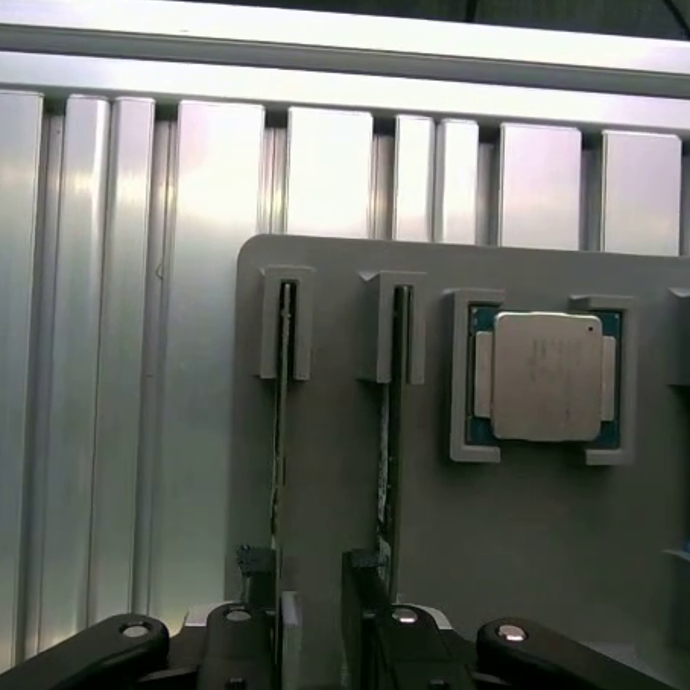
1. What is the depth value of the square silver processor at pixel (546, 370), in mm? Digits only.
199
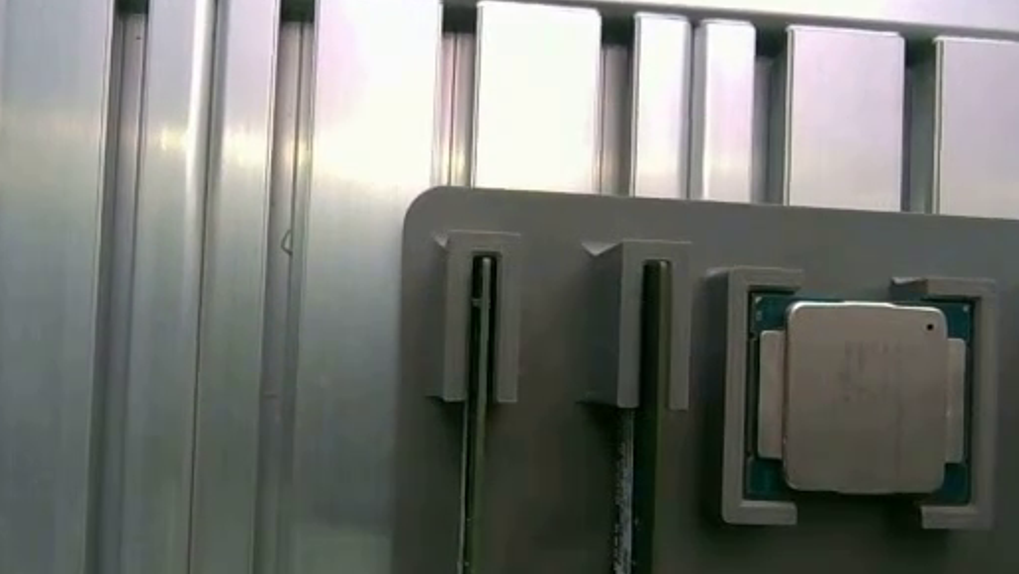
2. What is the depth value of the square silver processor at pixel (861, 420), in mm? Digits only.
174
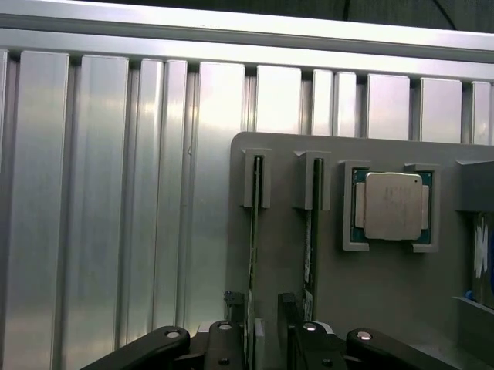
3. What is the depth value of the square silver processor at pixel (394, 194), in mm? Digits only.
193
